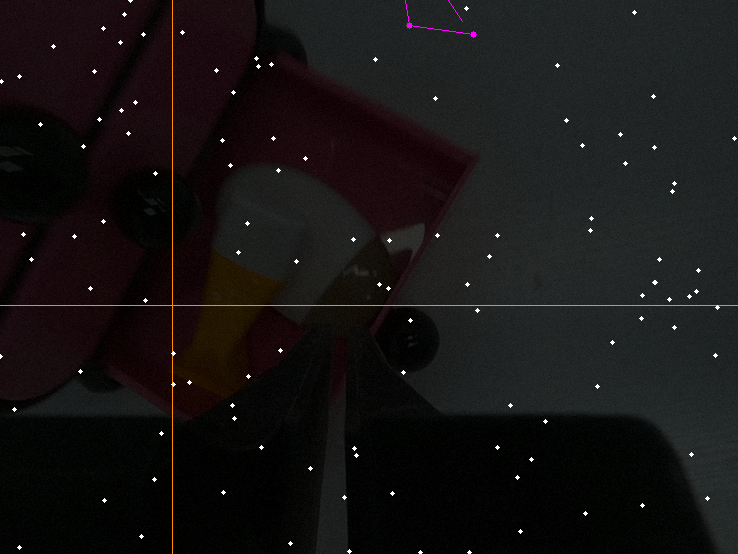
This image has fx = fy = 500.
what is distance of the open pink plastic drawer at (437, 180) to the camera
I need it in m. 0.241
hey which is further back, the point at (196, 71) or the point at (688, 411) point at (688, 411)
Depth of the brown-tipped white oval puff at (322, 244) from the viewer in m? 0.218
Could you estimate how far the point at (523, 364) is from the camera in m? 0.236
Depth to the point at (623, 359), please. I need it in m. 0.229
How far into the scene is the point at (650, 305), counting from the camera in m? 0.228
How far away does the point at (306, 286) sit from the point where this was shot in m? 0.219
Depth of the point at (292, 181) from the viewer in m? 0.224
